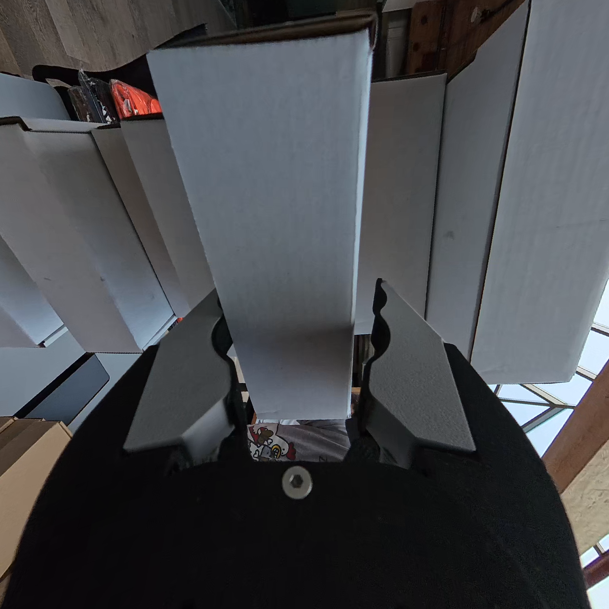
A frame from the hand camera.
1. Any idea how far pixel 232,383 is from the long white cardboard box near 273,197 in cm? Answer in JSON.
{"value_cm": 5.7}
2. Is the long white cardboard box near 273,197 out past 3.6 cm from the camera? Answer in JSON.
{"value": true}
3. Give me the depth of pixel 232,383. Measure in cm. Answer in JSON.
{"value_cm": 7.5}
